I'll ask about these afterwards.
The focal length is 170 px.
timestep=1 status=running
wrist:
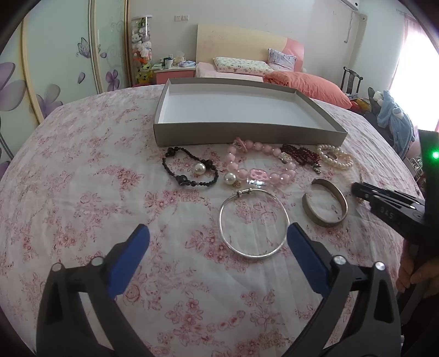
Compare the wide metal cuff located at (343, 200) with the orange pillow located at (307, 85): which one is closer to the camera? the wide metal cuff
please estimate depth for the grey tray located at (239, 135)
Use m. 0.212 m
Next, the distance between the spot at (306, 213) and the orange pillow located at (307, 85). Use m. 1.259 m
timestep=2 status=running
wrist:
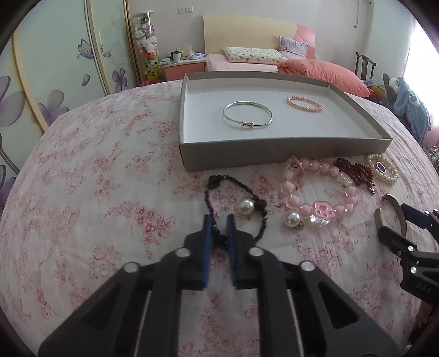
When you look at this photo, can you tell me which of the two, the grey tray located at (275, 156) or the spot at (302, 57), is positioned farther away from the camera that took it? the spot at (302, 57)
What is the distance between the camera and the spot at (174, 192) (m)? 0.148 m
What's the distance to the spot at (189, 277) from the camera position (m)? 0.065 m
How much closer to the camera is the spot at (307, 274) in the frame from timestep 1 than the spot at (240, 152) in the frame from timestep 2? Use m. 0.073 m
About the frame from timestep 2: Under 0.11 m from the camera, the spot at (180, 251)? yes
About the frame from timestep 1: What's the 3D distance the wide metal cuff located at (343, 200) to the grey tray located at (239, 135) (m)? 0.162 m
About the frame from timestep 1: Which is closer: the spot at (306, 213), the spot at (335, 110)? the spot at (306, 213)
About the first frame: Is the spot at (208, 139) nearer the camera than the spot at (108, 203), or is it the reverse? the spot at (108, 203)
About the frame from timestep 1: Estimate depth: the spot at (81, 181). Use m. 0.160 m
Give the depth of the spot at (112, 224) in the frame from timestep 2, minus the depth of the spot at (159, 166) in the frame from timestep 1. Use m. -0.061 m
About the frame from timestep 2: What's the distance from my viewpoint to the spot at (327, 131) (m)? 0.207 m
